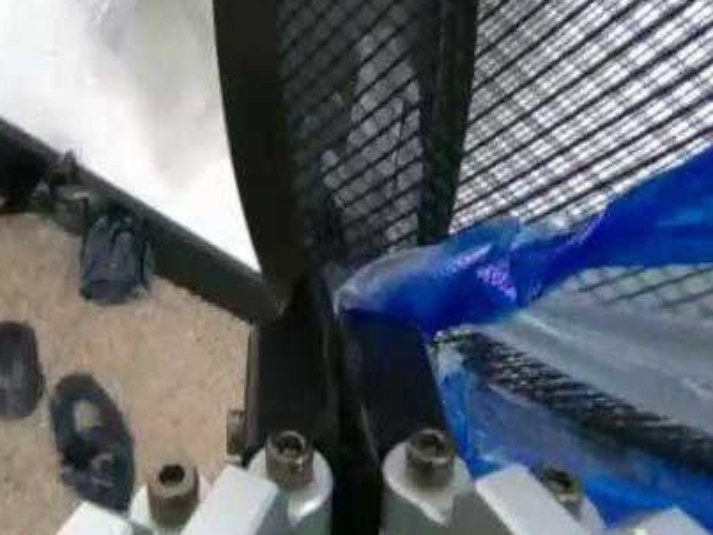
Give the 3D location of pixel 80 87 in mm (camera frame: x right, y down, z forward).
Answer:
(-201, -99, 397)

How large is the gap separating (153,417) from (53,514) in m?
0.11

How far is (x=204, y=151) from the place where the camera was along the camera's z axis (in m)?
0.47

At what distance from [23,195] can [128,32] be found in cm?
12.9

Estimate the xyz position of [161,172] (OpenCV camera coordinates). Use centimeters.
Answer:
(-16.3, -6.0, 46.5)

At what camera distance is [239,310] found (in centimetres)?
59.0

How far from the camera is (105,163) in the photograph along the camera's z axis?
0.44 m

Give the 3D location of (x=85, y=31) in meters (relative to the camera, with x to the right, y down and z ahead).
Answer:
(-0.185, -0.122, 0.375)

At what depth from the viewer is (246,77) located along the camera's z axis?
0.11 meters

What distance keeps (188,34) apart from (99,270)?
165mm

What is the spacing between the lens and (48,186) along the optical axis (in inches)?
15.78

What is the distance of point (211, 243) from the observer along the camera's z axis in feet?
1.74

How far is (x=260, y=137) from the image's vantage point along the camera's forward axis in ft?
0.37

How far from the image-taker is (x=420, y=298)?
120 mm

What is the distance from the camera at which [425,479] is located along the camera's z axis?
0.09 m

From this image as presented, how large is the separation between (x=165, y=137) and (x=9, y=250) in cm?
13.6
